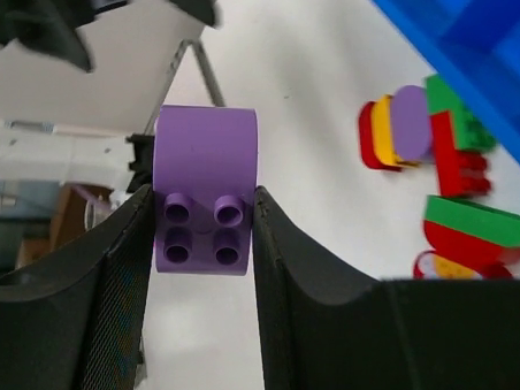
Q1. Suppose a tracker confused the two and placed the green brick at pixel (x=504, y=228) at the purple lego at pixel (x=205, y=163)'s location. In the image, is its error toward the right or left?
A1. left

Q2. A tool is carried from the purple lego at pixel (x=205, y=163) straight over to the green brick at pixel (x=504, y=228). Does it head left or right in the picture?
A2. right

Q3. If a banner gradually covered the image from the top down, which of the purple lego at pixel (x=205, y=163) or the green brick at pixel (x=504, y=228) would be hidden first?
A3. the purple lego

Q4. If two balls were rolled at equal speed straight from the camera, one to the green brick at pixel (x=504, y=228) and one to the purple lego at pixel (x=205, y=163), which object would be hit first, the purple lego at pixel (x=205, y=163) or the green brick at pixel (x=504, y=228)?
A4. the purple lego

